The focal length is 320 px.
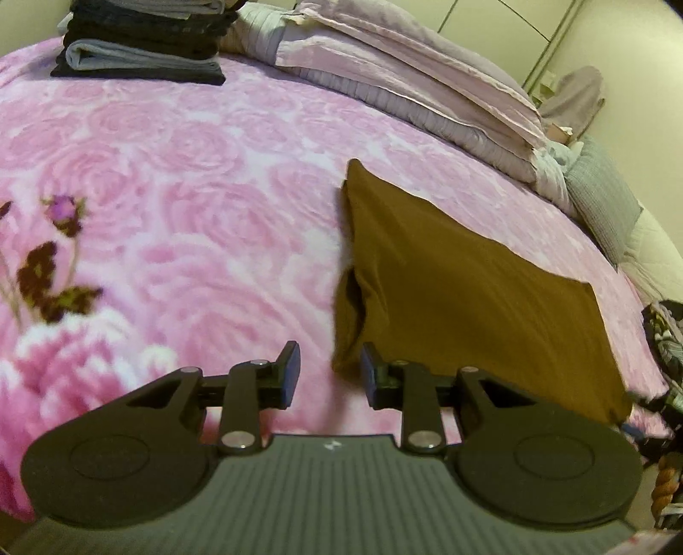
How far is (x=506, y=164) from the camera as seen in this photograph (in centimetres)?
74.6

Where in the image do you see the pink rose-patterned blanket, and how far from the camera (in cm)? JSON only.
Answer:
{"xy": [192, 204], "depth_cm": 24.1}

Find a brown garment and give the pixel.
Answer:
[460,294]

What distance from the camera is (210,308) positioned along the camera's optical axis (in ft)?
0.612

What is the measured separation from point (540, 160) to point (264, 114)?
80.6 centimetres

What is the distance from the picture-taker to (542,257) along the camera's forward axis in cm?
50.3

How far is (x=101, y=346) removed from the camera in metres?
0.135

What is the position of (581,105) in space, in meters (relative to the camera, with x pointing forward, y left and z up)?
(1.201, -1.425, 0.992)

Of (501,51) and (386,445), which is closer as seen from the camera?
(386,445)

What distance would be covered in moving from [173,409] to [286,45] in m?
0.691

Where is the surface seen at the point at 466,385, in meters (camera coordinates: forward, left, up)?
(0.082, -0.038, -0.031)

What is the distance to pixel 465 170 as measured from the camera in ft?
2.017

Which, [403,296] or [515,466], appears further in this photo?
[403,296]

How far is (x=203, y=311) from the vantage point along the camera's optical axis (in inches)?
7.21

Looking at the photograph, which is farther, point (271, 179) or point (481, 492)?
point (271, 179)

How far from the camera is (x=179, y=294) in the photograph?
0.182 m

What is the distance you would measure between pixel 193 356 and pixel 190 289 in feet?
0.156

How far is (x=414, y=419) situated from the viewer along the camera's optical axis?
69 mm

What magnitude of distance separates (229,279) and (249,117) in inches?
11.80
